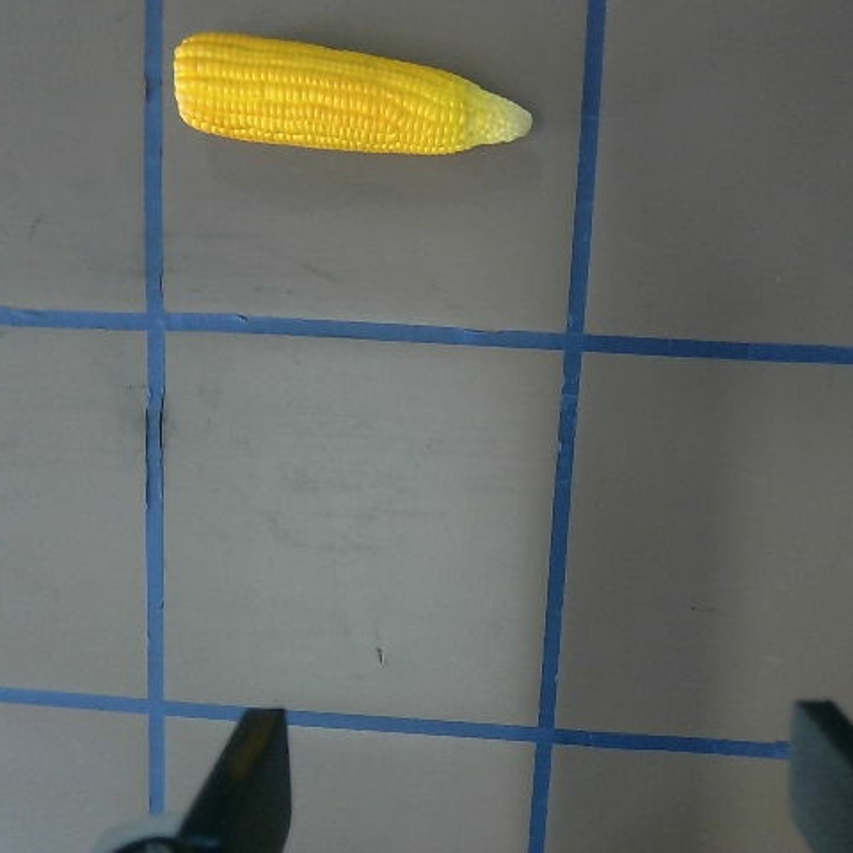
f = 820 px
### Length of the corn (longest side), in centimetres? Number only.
18.3

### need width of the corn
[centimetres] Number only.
4.8

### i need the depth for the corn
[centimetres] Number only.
41.2

